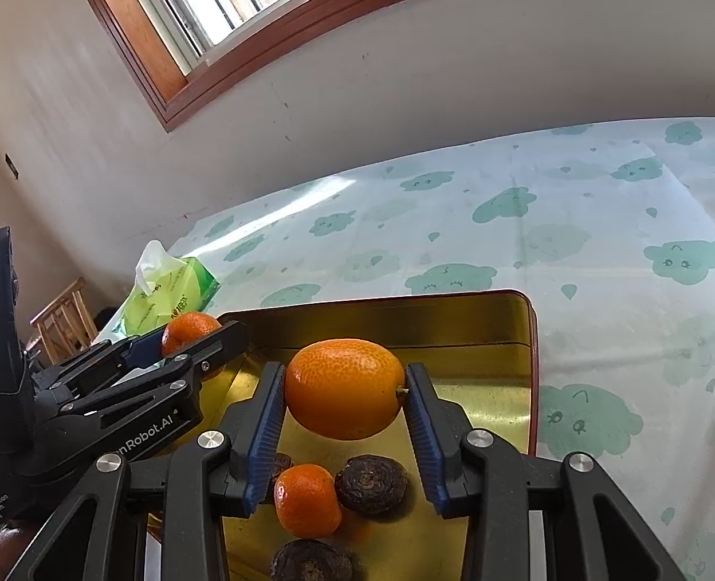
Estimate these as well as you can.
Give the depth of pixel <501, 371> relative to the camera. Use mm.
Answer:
Looks like 191 mm.
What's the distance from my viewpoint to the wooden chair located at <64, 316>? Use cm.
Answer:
Depth: 96.7 cm.
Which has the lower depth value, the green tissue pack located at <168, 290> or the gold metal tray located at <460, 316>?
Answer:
The gold metal tray is closer to the camera.
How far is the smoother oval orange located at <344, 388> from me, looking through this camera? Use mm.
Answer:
105 mm.
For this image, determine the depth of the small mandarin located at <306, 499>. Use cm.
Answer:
I'd say 14.4 cm.
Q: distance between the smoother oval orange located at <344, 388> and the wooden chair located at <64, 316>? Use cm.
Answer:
Best guess: 137.8 cm.
